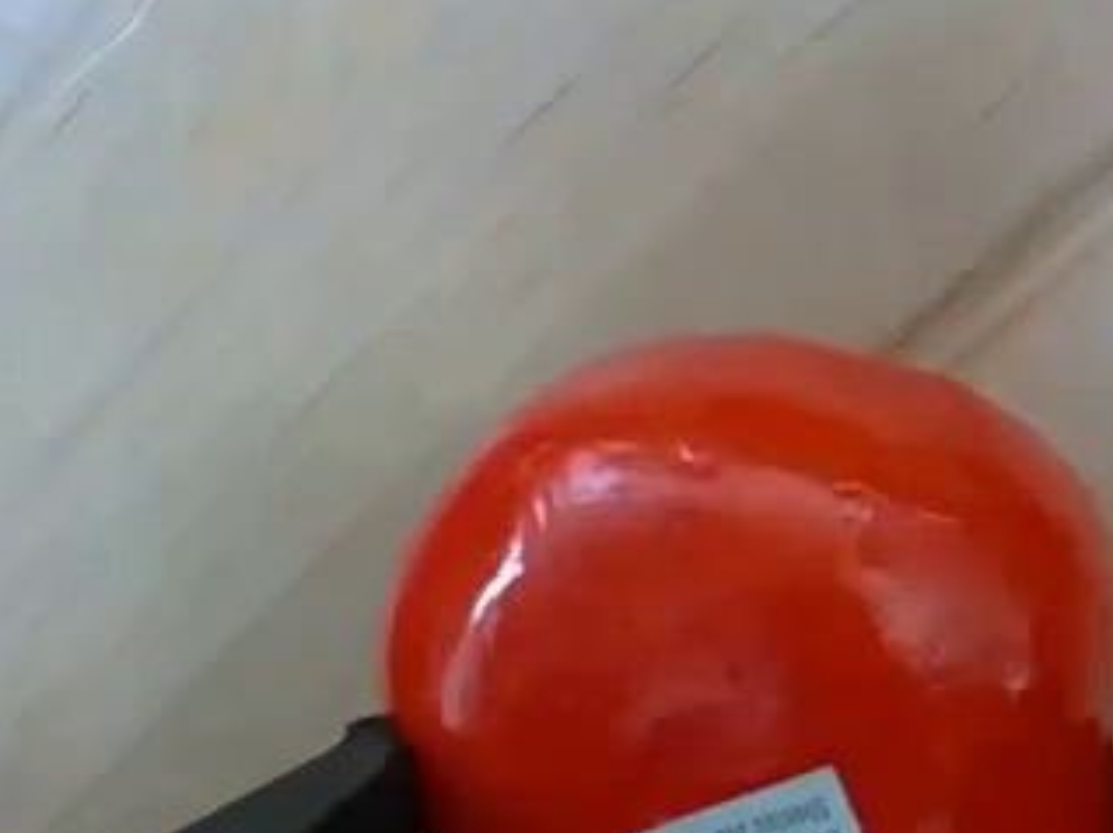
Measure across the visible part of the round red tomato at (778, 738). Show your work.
Real span: about 6.1 cm
Endpoints: (418, 761), (1110, 717)
Span in the image = sqrt((1110 - 418)^2 + (761 - 717)^2) = 693 px
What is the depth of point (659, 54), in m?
0.14
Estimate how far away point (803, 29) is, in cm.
13.8
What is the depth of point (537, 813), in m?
0.10
